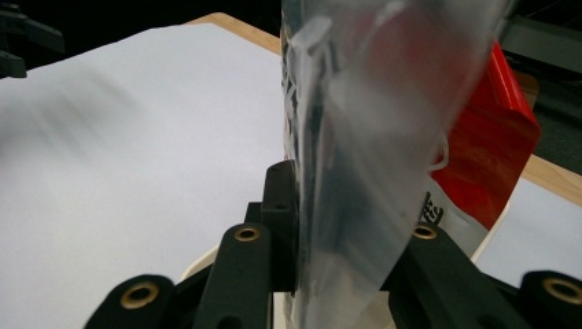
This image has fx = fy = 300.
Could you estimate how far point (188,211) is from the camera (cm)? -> Its depth is about 32.4 cm.
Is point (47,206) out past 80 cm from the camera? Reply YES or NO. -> NO.
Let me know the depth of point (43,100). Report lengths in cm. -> 46.0 cm from the camera.
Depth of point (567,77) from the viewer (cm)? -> It's roughly 164.0 cm from the lens.
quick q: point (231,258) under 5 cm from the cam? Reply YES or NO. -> NO.
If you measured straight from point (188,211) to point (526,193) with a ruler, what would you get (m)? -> Straight line: 0.380 m.
